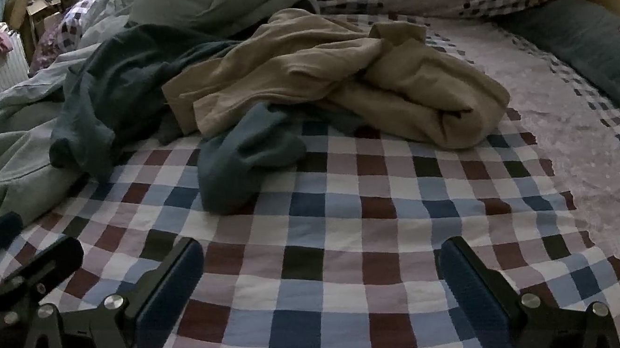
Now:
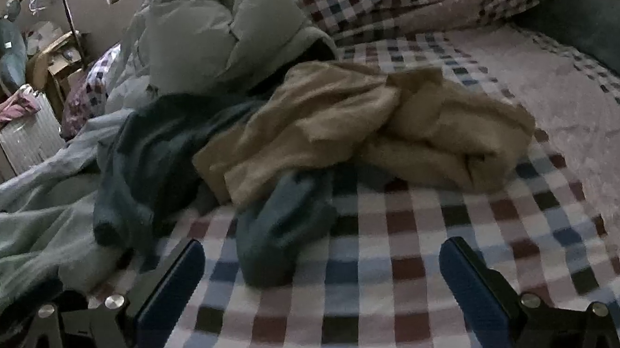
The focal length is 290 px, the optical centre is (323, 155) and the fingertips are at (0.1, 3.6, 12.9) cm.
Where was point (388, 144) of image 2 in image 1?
[364, 91]
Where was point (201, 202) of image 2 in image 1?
[164, 132]
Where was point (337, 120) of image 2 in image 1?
[318, 56]
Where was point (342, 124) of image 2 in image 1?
[323, 60]
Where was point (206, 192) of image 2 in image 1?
[171, 123]
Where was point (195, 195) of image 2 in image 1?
[158, 127]
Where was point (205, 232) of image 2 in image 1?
[165, 160]
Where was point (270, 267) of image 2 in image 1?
[230, 194]
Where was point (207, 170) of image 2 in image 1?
[176, 98]
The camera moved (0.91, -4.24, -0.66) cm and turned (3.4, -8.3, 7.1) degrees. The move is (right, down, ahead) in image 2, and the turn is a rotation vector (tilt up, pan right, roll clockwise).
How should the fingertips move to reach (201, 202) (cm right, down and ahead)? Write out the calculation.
Same point in image 1: (164, 132)
Lens distortion: too large to triangulate
Depth ≈ 29.9 cm
Right of the camera ≈ -13.5 cm
Down from the camera ≈ 5.2 cm
From the fingertips = (right, down, depth) − fingertips = (-13.5, 5.2, 29.9) − (0.1, 3.6, 12.9) = (-13.6, 1.6, 17.0) cm
Would the fingertips close on that exact spot? no
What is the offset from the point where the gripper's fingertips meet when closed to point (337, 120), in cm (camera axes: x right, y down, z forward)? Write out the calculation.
Same point in image 1: (318, 56)
Lens distortion: small
Corrected for the turn = (318, 56) rotated by (-3.4, 8.3, -7.1) degrees = (349, 73)
Shift in y = 73 − 120 = -47 px
Pixels from centre = 73 − 155 = -82 px
Depth = (focal length × move down − pixels from centre × move ahead) / shift = (290 × (-4.24) − (-82) × (-0.66)) / (-47) = (-1229.6 − 54.12) / (-47) = -1283.72 / (-47) = 27.3 cm
Right of the camera = (x − centre x) × depth / focal length = (337 − 323) × 27.3 / 290 = 1.3 cm
Down from the camera = (y − centre y) × depth / focal length = (120 − 155) × 27.3 / 290 = -3.3 cm
From the fingertips = (right, down, depth) − fingertips = (1.3, -3.3, 27.3) − (0.1, 3.6, 12.9) = (1.2, -6.9, 14.4) cm
Would the fingertips close on that exact spot? no
